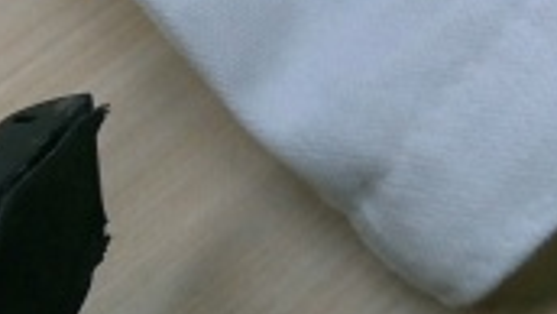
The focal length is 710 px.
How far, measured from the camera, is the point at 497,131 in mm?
102

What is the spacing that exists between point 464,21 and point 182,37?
0.048 meters

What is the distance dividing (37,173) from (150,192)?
0.158ft

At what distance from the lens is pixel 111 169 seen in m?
0.132

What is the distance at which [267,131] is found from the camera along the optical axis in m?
0.113

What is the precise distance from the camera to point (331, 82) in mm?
112

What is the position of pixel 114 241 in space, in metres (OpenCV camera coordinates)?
(-0.029, 0.015, 0.127)

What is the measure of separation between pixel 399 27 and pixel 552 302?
0.159ft

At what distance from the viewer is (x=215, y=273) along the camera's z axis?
0.398ft

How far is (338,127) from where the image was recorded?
0.358 feet

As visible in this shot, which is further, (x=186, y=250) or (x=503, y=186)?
(x=186, y=250)

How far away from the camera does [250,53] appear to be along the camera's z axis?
4.62 inches

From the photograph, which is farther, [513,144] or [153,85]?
[153,85]

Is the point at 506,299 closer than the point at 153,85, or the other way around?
the point at 506,299

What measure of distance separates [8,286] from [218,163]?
0.056 meters

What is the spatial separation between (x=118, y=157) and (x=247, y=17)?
37 millimetres

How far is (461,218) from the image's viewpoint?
10.2 cm

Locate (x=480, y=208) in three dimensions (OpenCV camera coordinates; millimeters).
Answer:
(29, 7, 101)

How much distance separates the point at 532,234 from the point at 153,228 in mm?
64

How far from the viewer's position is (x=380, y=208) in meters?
0.108

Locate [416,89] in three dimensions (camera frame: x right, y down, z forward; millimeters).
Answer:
(21, -11, 107)
